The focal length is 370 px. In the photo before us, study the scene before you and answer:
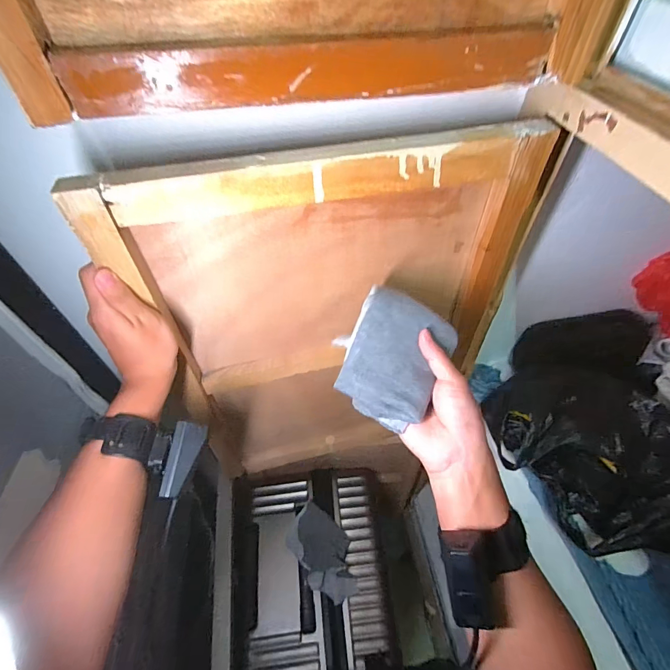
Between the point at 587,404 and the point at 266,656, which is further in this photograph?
the point at 266,656

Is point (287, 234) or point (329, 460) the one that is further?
point (329, 460)

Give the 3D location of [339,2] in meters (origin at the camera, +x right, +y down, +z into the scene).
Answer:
(0.003, -0.224, 0.250)

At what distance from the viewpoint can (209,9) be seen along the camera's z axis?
242mm

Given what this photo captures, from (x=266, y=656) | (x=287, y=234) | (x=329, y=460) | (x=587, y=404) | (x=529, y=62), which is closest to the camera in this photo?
(x=529, y=62)

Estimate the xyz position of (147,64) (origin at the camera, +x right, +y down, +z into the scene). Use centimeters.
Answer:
(-12.1, -17.4, 23.9)

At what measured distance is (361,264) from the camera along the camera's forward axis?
0.41m

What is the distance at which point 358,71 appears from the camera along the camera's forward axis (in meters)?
0.27

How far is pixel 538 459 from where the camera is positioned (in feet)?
1.85

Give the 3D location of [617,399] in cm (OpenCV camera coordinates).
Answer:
(41.9, 9.6, 55.2)

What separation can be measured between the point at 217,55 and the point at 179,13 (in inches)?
1.42

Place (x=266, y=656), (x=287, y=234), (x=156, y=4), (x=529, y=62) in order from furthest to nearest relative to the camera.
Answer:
(x=266, y=656) → (x=287, y=234) → (x=529, y=62) → (x=156, y=4)

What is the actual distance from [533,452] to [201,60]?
0.63 metres

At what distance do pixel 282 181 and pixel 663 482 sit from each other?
0.60 metres

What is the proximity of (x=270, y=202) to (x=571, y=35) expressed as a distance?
251 millimetres

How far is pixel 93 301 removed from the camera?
32.7 centimetres

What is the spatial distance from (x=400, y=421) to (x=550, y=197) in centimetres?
34.9

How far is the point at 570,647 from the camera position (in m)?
0.30

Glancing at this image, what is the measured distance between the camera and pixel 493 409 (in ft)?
2.12

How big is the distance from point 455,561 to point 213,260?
334 millimetres

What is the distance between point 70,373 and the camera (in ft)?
1.52

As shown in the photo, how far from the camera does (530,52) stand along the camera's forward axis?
27.2cm
